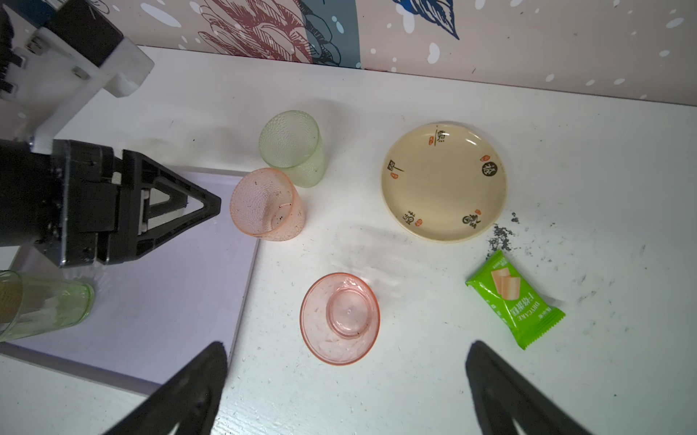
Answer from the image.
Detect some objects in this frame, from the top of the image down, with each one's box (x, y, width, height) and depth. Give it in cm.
- beige plate: [381, 123, 126, 119]; 32.0 cm
- light purple tray: [0, 171, 258, 223]; 32.4 cm
- green snack packet: [466, 250, 99, 99]; 25.1 cm

